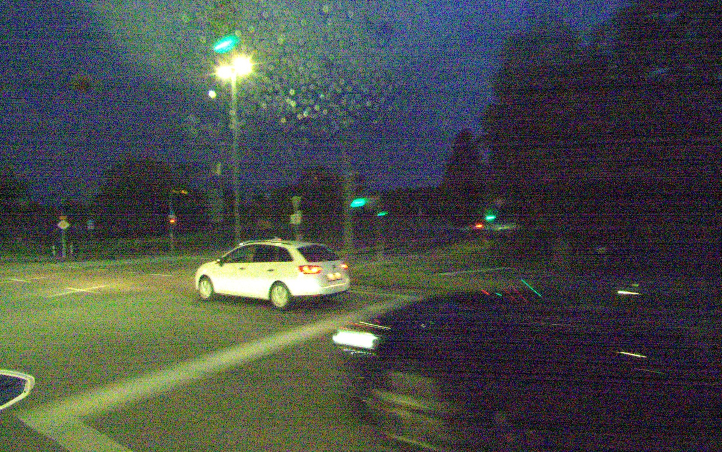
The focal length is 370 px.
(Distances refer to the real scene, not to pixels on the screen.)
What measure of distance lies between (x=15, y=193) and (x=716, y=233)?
64.7 metres

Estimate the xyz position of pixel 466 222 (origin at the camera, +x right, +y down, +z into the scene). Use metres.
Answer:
(9.89, -0.91, 34.86)

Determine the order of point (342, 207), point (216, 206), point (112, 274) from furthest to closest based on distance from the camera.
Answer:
point (342, 207), point (216, 206), point (112, 274)

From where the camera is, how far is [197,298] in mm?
9273

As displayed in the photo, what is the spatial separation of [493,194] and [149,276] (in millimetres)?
21156

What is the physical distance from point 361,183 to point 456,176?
2212 centimetres

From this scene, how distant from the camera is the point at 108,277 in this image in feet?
47.2

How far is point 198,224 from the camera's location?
49010 millimetres

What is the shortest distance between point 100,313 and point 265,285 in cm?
333

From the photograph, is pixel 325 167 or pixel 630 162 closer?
pixel 630 162

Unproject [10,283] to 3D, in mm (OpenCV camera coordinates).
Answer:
(-12113, 1672, 12742)

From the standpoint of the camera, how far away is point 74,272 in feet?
53.5

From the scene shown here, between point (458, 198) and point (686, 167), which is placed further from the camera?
point (458, 198)

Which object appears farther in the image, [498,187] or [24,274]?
[498,187]

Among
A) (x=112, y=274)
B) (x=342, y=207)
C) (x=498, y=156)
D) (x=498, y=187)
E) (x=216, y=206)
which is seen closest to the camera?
(x=112, y=274)

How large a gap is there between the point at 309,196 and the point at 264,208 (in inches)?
396

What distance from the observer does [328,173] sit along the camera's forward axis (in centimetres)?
6544

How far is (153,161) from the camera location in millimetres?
47181

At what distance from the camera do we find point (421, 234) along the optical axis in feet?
185

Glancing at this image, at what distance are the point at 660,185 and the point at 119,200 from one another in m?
54.4

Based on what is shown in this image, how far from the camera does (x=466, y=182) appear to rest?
106 feet

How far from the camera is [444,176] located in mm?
35588

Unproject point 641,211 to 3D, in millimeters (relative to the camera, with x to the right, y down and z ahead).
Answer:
(12572, -942, 16551)
